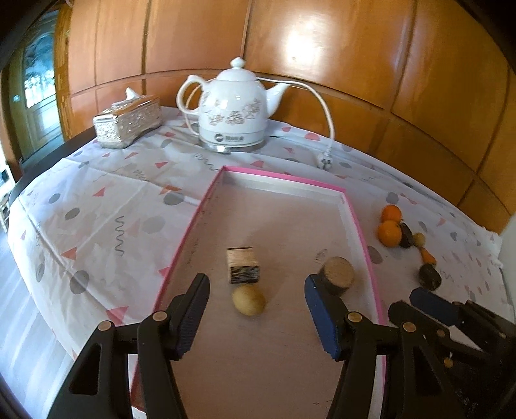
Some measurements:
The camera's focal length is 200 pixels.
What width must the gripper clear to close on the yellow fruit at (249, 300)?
0.025 meters
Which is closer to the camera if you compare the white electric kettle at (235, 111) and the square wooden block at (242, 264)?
the square wooden block
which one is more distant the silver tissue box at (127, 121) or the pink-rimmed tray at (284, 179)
the silver tissue box
